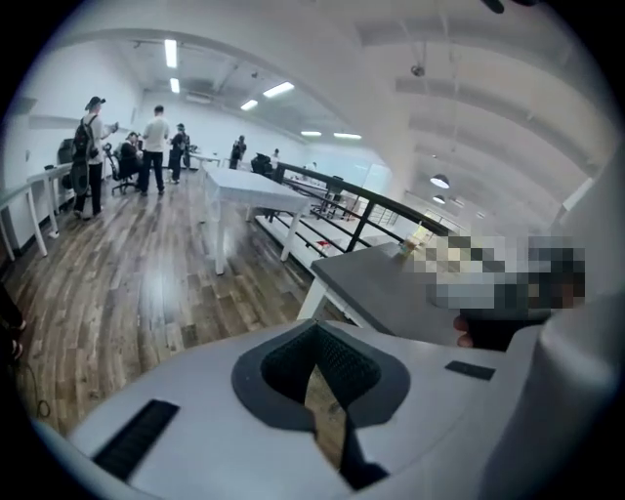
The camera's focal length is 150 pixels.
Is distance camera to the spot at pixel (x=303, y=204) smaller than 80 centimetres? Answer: no
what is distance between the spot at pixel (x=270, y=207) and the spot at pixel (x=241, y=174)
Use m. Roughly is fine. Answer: 0.78 metres
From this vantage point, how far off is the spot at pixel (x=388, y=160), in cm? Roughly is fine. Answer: 364 centimetres
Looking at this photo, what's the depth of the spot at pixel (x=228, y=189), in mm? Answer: 835 millimetres
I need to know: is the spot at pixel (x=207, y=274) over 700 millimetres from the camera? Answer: yes
